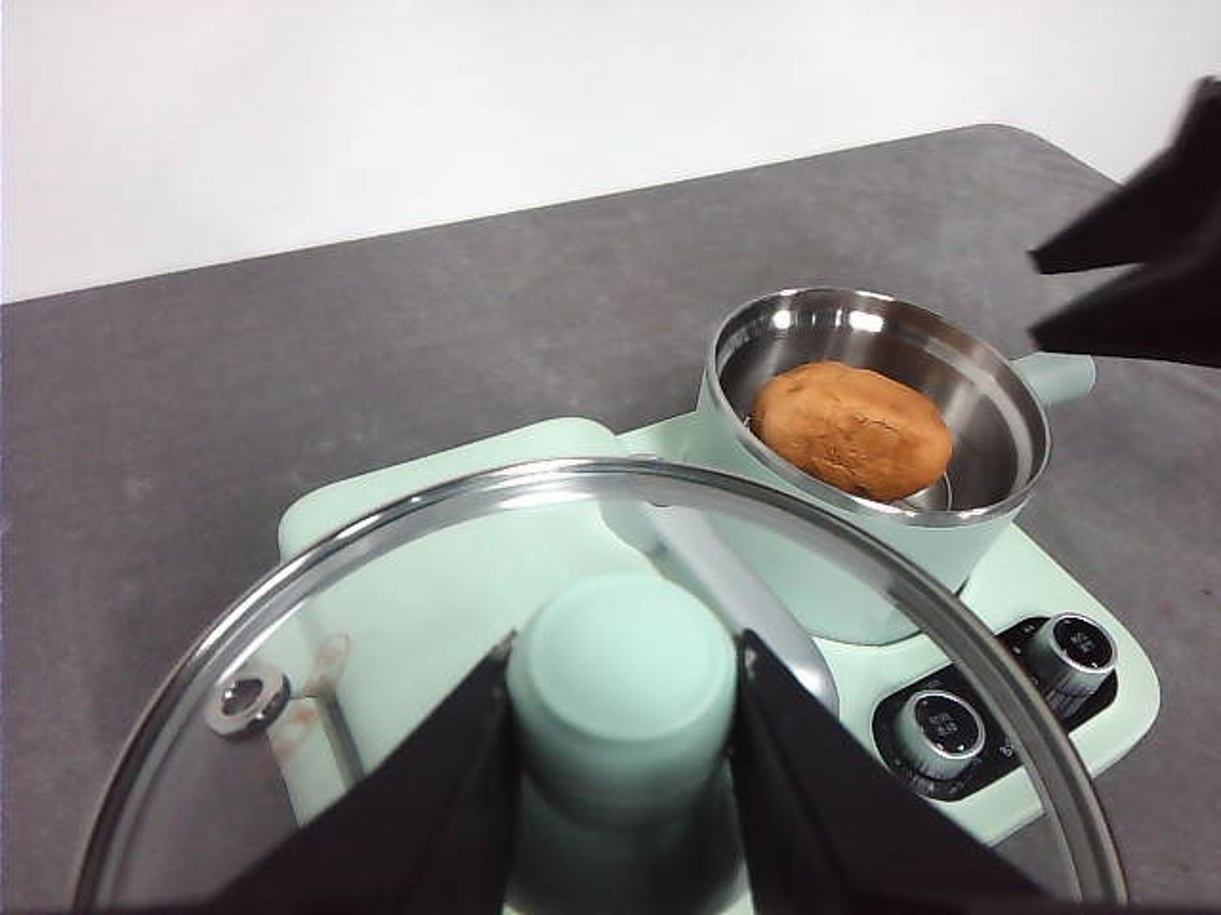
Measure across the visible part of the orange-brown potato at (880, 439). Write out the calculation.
True size ~ 9.2 cm
Endpoints: (760, 388), (946, 468)
Apparent size = sqrt((946 - 760)**2 + (468 - 388)**2) = 202 px
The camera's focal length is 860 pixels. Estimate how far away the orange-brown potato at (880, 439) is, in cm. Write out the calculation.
Depth = focal length * true size / apparent size = 860 * 9.2 / 202 = 39.2 cm
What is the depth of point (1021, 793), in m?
0.36
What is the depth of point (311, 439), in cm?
52.3
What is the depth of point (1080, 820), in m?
0.14
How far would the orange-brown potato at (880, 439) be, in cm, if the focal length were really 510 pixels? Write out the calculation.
Depth = focal length * true size / apparent size = 510 * 9.2 / 202 = 23.2 cm
